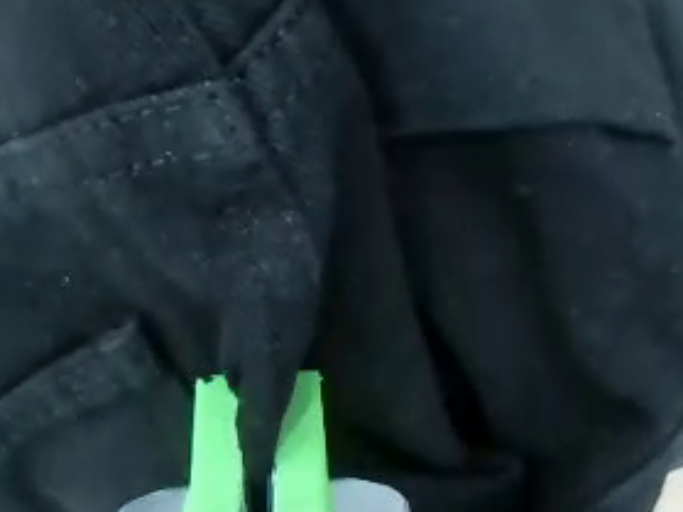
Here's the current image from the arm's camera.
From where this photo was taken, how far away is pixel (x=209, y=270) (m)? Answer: 0.138 meters
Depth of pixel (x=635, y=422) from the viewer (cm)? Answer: 15.4 centimeters
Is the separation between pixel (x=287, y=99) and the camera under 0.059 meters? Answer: No
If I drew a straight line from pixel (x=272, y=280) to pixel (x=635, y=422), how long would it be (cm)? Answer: 7.3 centimeters
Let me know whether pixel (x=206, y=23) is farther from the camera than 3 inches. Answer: Yes
